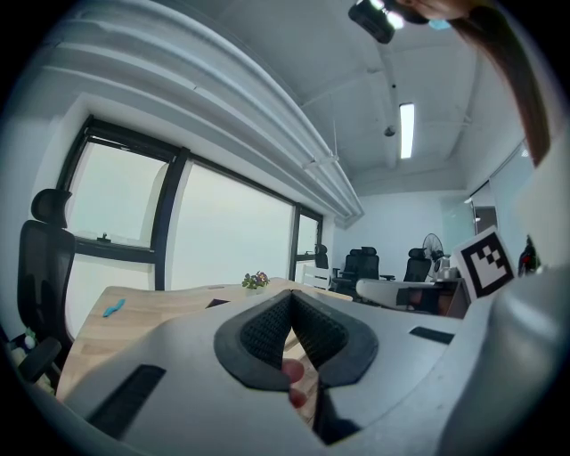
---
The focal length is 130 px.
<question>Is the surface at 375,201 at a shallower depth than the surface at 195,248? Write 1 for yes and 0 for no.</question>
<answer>0</answer>
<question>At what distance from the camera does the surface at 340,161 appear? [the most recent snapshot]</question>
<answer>Around 2.97 metres.</answer>
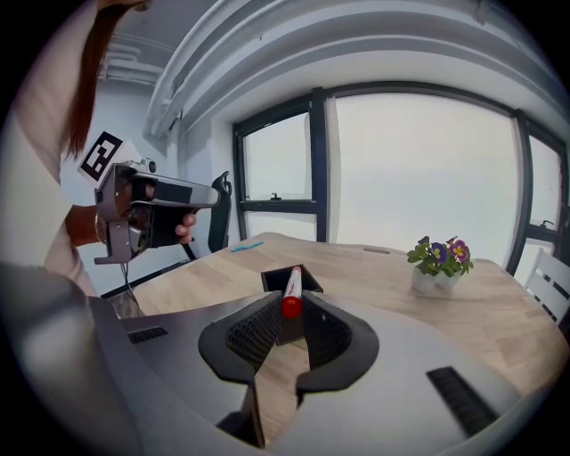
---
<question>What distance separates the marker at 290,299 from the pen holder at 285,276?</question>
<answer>I'd say 0.17 metres.</answer>
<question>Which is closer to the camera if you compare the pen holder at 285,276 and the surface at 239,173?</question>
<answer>Looks like the pen holder at 285,276.</answer>
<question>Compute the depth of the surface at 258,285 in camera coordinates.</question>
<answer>Its depth is about 0.38 metres.</answer>
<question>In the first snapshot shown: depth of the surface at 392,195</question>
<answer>Maybe 2.78 metres.</answer>
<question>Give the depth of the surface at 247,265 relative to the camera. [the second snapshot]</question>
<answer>Estimated at 0.50 metres.</answer>
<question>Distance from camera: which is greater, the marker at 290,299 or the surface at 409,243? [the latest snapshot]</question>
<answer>The farther one is the surface at 409,243.</answer>
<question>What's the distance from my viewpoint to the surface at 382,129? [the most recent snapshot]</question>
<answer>Somewhere near 0.66 metres.</answer>
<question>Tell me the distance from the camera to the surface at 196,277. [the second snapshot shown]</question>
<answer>Looks like 0.40 metres.</answer>
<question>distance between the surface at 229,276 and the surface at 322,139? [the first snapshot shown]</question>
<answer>Around 1.60 metres.</answer>
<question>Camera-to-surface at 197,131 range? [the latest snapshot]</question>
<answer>It's about 1.12 metres away.</answer>
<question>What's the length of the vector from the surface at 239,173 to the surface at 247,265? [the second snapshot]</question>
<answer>Straight line: 1.11 metres.</answer>
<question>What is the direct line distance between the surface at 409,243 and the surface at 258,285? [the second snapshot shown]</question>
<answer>Close to 0.97 metres.</answer>
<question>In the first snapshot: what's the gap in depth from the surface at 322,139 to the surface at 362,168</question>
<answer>2.24 metres farther.</answer>
